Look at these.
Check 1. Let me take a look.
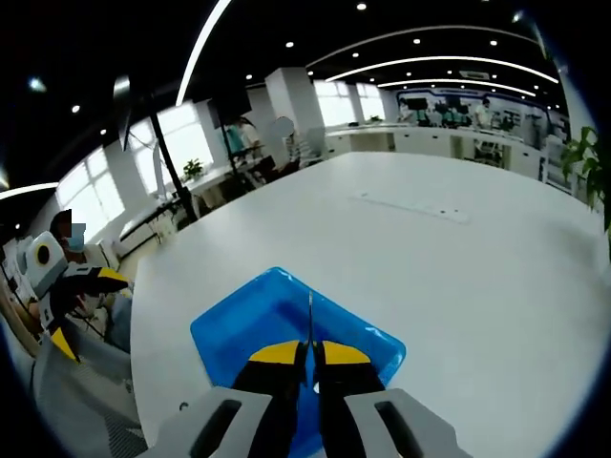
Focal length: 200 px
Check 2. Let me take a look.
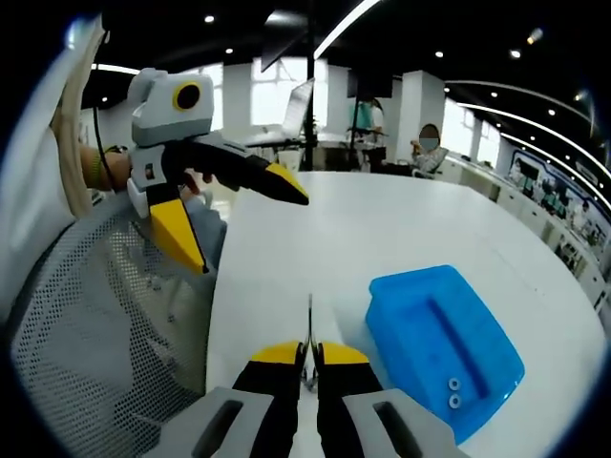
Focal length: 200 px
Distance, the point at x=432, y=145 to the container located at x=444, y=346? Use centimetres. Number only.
209.8
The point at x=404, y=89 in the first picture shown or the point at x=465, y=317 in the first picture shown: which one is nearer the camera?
point at x=465, y=317 in the first picture shown
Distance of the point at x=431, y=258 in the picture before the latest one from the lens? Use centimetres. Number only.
24.5
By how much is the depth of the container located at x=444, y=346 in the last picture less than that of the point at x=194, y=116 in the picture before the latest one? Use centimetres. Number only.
289.3
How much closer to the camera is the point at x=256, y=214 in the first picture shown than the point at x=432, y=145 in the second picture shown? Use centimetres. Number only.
101.9
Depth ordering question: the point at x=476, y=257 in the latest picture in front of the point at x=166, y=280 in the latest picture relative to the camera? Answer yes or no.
No.
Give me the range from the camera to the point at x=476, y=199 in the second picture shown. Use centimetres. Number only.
65.3
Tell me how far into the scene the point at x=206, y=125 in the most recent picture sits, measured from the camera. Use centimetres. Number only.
15.0
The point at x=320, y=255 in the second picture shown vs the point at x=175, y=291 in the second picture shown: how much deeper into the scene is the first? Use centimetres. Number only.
11.3
